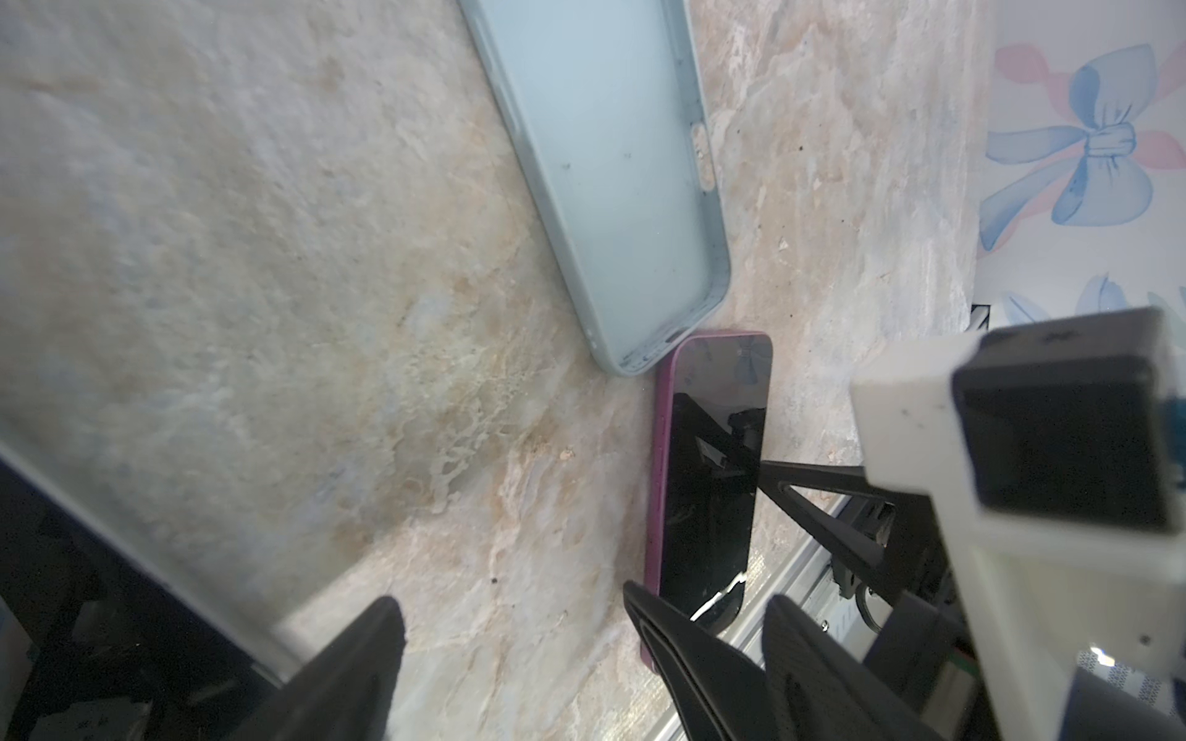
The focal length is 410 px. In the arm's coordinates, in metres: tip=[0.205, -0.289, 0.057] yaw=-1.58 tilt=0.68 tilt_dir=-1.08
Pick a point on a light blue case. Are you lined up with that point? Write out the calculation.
Light blue case: pixel (590, 65)
Going straight down, the gripper lands at: (490, 529)
Error right in the image ≈ 0.038 m
Error up in the image ≈ 0.135 m
Image right, in the arm's axes = (cos(yaw), sin(yaw)) = (cos(-1.58), sin(-1.58)) = (-0.009, -1.000)
Image up, in the arm's axes = (-sin(yaw), cos(yaw)) = (1.000, -0.009)
Move = error right * image right + error up * image up = 0.038 * (-0.009, -1.000) + 0.135 * (1.000, -0.009) = (0.135, -0.039) m
Target = tip + move = (0.205, -0.289) + (0.135, -0.039) = (0.340, -0.328) m
Distance to move = sqrt(0.135^2 + (-0.039)^2) = 0.141 m
Lined up (within 0.02 m)? 0.141 >= 0.02, so no
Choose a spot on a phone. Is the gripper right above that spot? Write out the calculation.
Phone: pixel (714, 374)
Going straight down, the gripper lands at: (490, 529)
Error right in the image ≈ 0.103 m
Error up in the image ≈ 0.038 m
Image right, in the arm's axes = (cos(yaw), sin(yaw)) = (cos(-1.58), sin(-1.58)) = (-0.009, -1.000)
Image up, in the arm's axes = (-sin(yaw), cos(yaw)) = (1.000, -0.009)
Move = error right * image right + error up * image up = 0.103 * (-0.009, -1.000) + 0.038 * (1.000, -0.009) = (0.037, -0.103) m
Target = tip + move = (0.205, -0.289) + (0.037, -0.103) = (0.242, -0.392) m
Distance to move = sqrt(0.037^2 + (-0.103)^2) = 0.109 m
Lined up (within 0.02 m)? 0.109 >= 0.02, so no
